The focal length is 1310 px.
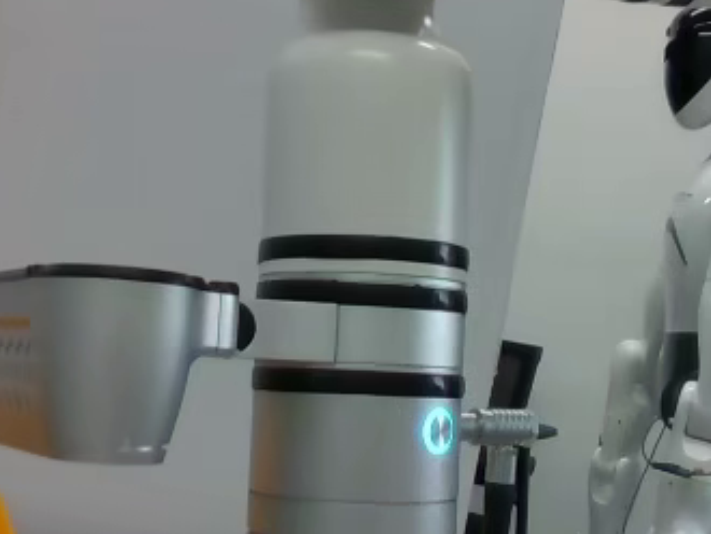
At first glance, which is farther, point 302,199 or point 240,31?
point 240,31

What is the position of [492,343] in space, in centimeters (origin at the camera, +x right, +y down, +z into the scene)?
(8.6, 4.8, 82.6)

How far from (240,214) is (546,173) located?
2006mm

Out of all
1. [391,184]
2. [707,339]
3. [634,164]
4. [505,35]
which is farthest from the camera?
[634,164]

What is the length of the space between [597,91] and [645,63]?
0.362 ft

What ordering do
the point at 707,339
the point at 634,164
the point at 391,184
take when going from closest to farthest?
the point at 391,184 → the point at 707,339 → the point at 634,164

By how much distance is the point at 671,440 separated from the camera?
6.052 feet

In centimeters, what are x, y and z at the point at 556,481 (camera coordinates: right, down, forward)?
(42.4, 45.3, 274.9)

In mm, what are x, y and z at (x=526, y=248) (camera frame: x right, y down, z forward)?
(365, -39, 2794)

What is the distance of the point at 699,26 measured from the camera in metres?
2.07

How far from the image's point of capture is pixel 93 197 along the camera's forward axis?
0.86 meters

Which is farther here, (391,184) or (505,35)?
(505,35)

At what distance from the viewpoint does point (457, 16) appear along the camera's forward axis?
2.691 ft

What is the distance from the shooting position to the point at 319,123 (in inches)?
15.88

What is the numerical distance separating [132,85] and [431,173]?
19.08 inches

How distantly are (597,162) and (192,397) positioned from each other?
79.96 inches

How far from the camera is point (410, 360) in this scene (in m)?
0.40

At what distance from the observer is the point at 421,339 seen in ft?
1.30

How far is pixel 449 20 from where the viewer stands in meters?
0.82

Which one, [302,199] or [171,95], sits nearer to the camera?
[302,199]

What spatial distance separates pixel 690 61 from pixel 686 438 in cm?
61.4

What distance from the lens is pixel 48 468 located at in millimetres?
863

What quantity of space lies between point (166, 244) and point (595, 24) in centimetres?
207.0
